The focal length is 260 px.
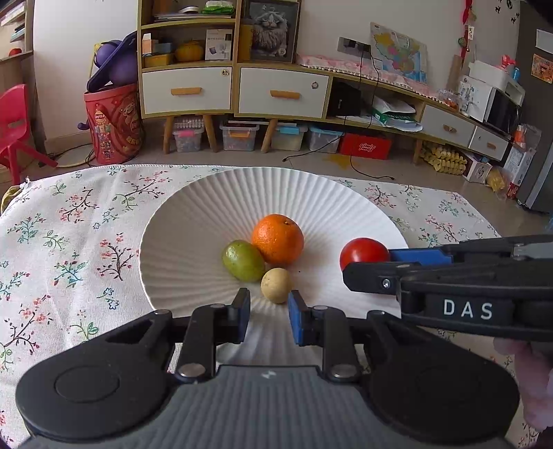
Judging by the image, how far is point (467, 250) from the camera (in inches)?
5.45

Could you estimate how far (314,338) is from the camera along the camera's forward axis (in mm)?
101

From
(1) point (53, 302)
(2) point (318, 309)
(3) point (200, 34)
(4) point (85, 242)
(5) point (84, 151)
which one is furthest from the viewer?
(5) point (84, 151)

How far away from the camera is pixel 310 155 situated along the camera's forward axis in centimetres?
117.3

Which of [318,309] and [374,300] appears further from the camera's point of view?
[374,300]

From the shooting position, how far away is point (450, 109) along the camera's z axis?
1.03 metres

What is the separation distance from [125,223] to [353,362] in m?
0.25

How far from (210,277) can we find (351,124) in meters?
1.12

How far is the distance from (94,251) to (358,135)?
1246 mm

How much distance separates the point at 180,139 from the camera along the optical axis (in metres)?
1.05

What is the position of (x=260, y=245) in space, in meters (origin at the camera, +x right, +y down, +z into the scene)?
(-0.007, 0.007, 0.202)

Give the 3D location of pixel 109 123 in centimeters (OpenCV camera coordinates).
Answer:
(-68.2, -48.3, 87.2)

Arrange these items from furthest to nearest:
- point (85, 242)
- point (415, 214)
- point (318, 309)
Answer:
point (415, 214) → point (85, 242) → point (318, 309)

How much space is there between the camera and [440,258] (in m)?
0.15

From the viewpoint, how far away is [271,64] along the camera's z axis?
876mm

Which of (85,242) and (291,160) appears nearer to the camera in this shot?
(85,242)

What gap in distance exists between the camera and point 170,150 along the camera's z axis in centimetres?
108.0

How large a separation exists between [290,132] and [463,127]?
1.07 metres

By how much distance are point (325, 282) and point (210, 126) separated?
100.8cm

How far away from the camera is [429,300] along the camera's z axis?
0.08 metres

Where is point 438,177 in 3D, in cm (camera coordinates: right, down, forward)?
(100.2, -34.7, 125.1)

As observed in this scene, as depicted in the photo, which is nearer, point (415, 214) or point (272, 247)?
point (272, 247)

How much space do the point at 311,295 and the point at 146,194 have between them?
21.8cm
